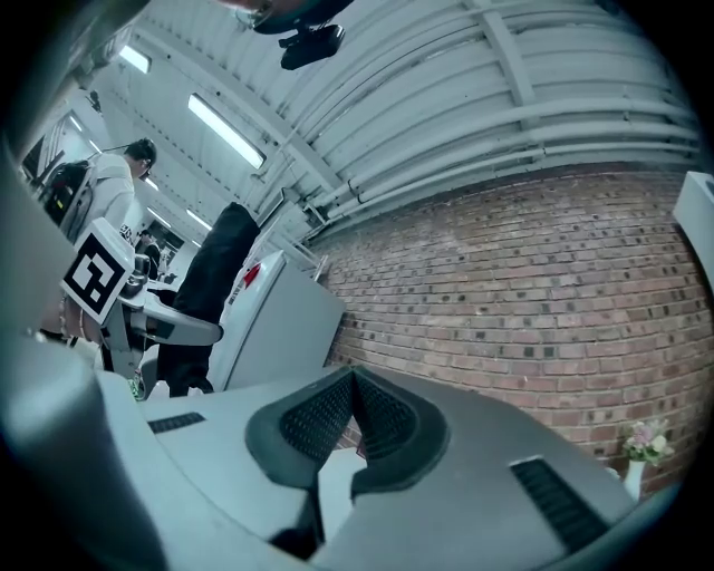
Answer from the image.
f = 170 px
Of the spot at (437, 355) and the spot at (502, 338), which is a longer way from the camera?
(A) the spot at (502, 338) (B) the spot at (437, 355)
(B) the spot at (437, 355)

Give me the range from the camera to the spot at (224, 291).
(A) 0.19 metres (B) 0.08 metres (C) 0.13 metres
(A) 0.19 metres

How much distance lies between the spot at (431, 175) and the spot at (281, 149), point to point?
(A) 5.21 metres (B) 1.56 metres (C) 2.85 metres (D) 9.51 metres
(B) 1.56 metres

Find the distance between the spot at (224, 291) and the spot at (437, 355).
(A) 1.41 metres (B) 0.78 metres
(B) 0.78 metres

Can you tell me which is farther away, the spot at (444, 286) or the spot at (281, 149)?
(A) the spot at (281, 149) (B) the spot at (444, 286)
(A) the spot at (281, 149)

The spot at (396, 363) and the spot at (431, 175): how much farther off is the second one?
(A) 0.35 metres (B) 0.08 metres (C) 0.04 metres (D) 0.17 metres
(A) 0.35 metres

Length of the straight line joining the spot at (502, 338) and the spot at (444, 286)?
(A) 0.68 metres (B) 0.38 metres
(B) 0.38 metres

